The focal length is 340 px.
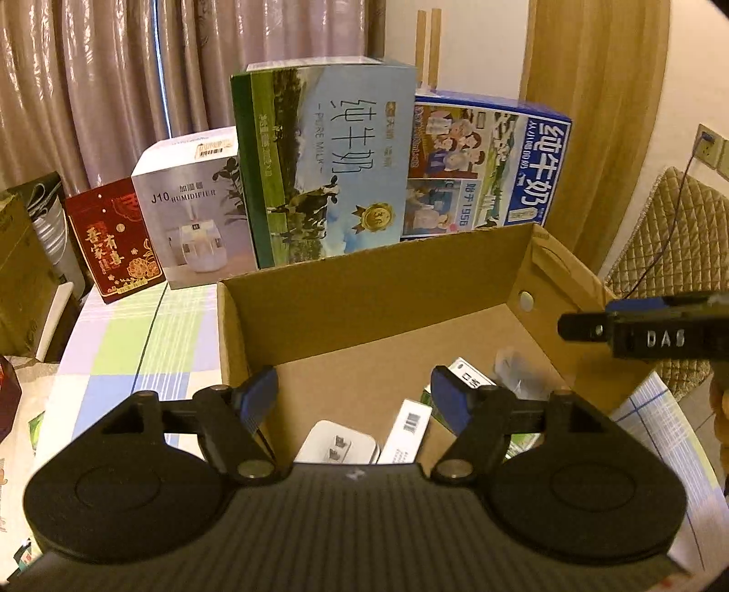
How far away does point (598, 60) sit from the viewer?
0.43m

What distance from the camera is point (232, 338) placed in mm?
236

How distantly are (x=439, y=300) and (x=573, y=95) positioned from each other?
1.717 feet

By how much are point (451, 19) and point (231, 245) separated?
2.357 ft

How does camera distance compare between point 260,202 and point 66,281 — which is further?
point 66,281

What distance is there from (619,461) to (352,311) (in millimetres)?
292

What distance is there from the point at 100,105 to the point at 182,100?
36.3 centimetres

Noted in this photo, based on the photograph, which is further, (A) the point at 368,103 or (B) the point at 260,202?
(B) the point at 260,202

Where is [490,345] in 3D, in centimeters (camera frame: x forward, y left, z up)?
(38.0, -16.0, -6.7)

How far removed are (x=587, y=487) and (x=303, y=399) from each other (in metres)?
0.30

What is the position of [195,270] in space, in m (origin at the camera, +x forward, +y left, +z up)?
(0.425, 0.218, 0.026)

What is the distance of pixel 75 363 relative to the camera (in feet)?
1.07

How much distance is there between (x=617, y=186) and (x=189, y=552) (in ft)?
3.29

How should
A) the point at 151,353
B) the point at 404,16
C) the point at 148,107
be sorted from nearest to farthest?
the point at 151,353
the point at 404,16
the point at 148,107

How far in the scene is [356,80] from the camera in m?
0.31

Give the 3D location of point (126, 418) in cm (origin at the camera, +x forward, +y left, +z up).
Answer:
(7.4, 6.4, -3.6)

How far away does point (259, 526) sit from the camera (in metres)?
0.04

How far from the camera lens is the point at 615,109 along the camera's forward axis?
513mm

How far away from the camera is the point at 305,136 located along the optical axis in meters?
0.35

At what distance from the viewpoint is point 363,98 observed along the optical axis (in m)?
0.33

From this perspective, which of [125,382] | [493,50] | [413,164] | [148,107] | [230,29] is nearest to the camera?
[125,382]

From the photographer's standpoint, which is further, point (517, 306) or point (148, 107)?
point (148, 107)

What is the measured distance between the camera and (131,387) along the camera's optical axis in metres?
0.32
